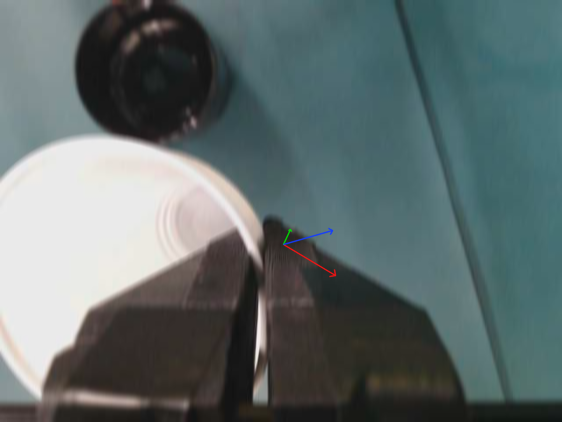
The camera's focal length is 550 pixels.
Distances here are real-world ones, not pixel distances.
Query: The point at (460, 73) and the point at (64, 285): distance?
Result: approx. 270 mm
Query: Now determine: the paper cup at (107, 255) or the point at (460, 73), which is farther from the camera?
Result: the point at (460, 73)
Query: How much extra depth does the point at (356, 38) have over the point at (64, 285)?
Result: approx. 182 mm
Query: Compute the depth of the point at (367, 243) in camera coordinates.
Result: approx. 350 mm
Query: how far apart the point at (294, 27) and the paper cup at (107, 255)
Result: approx. 225 mm
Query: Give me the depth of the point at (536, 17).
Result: approx. 325 mm
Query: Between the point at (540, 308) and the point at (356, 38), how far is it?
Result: approx. 208 mm
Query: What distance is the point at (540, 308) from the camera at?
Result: approx. 354 mm
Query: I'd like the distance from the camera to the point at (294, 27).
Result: approx. 330 mm
